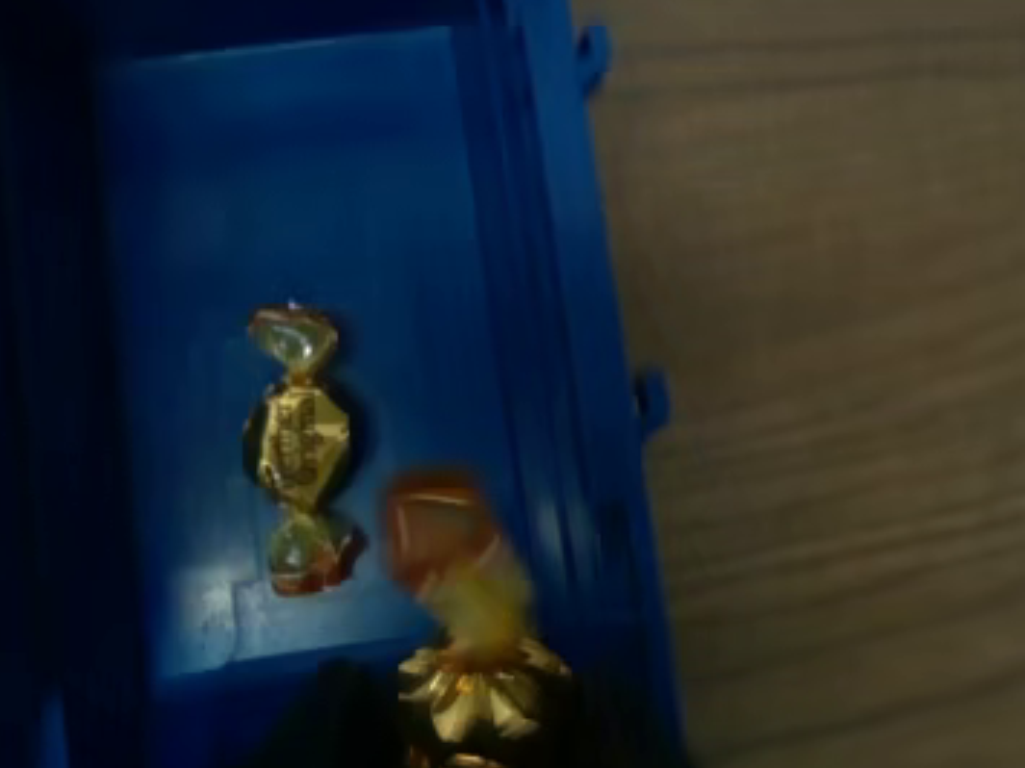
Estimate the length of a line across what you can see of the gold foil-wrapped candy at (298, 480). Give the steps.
True span ≈ 5.9 cm
Opposite edges: (298, 307), (298, 593)
Apparent span = 593 - 307 = 286 px
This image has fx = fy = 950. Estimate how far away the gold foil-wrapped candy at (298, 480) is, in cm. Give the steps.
Distance = focal length * true span / apparent span = 950 * 5.9 / 286 = 19.6 cm
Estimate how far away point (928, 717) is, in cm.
21.1
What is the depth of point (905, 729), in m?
0.21
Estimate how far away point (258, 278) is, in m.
0.21
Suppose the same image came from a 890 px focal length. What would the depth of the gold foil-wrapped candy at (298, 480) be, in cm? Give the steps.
Distance = focal length * true span / apparent span = 890 * 5.9 / 286 = 18.4 cm
